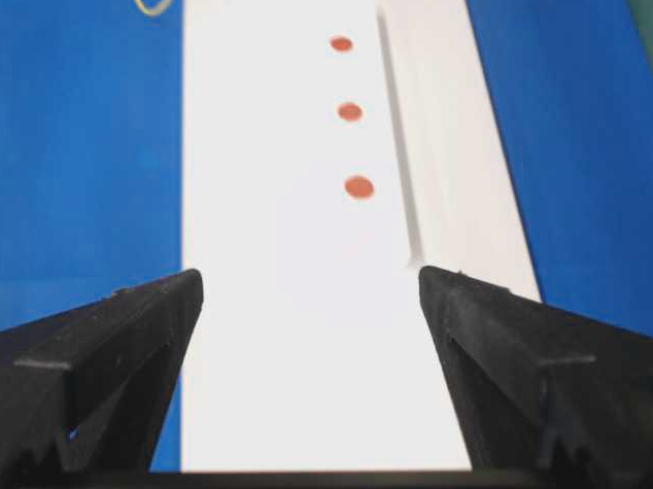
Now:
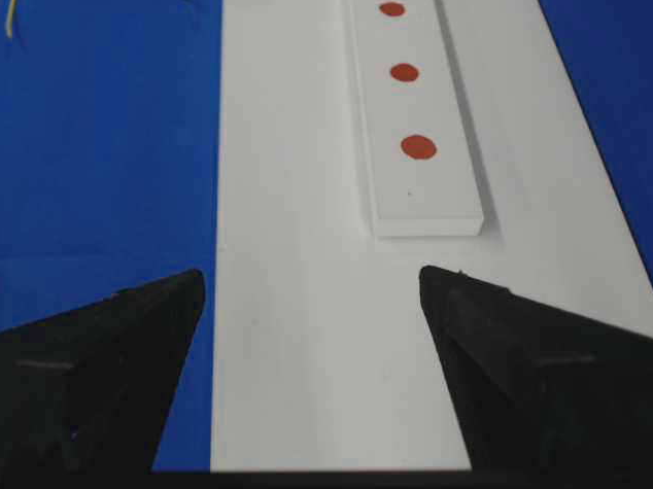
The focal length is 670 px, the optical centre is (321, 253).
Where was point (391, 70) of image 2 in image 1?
[338, 108]
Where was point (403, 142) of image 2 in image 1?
[346, 182]
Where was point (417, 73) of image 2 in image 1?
[361, 113]
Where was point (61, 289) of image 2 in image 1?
[44, 308]
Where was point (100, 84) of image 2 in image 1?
[68, 100]
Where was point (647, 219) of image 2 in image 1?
[543, 256]
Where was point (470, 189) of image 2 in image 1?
[400, 230]
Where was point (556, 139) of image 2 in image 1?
[476, 178]
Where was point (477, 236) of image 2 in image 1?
[404, 268]
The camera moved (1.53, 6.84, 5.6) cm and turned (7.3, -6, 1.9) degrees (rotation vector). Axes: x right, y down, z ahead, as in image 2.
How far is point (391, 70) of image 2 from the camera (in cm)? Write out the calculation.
Same point in image 1: (338, 108)
Lens distortion: small
Corrected for the turn = (338, 108) rotated by (-7.3, 6, -1.9) degrees = (404, 193)
Disparity in y = 193 - 70 = 123 px
Pixels from centre = 193 - 253 = -60 px
Depth = (focal length * move down - pixels from centre * move ahead) / disparity = (670 * 6.84 - (-60) * 5.6) / 123 = (4582.8 - (-336)) / 123 = 4918.8 / 123 = 40.0 cm
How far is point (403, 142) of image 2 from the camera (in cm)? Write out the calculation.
Same point in image 1: (346, 182)
Lens distortion: small
Corrected for the turn = (346, 182) rotated by (-7.3, 6, -1.9) degrees = (416, 265)
Disparity in y = 265 - 142 = 123 px
Pixels from centre = 265 - 253 = 12 px
Depth = (focal length * move down - pixels from centre * move ahead) / disparity = (670 * 6.84 - 12 * 5.6) / 123 = (4582.8 - 67.2) / 123 = 4515.6 / 123 = 36.7 cm
